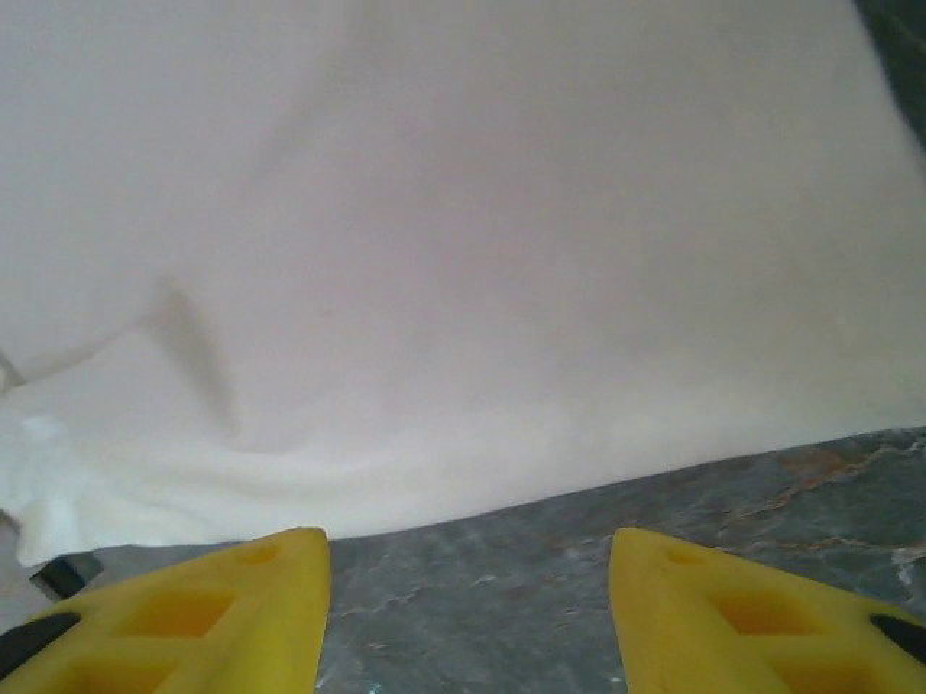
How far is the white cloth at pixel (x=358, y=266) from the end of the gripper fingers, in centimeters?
around 8.3 cm

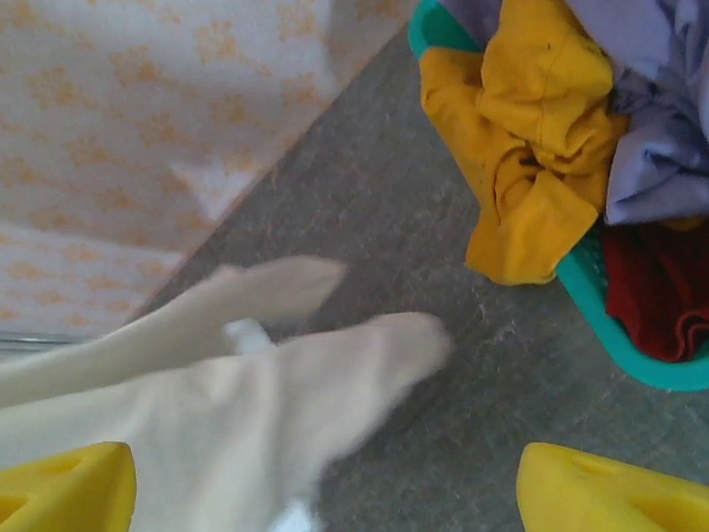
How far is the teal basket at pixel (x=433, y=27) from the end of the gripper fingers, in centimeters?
around 40.1 cm

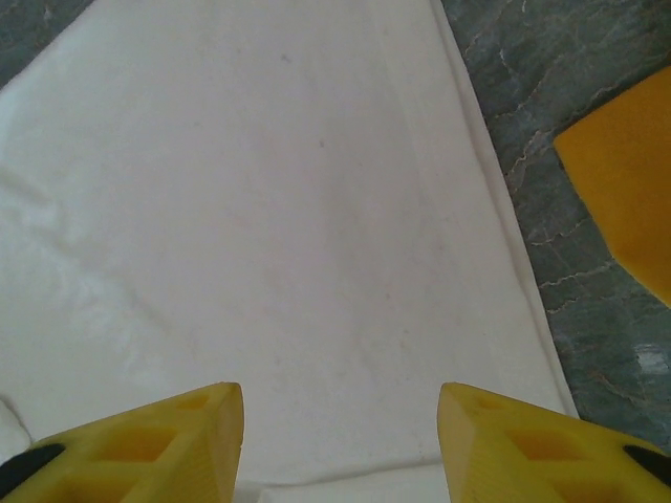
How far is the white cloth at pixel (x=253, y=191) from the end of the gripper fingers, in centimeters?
around 11.1 cm

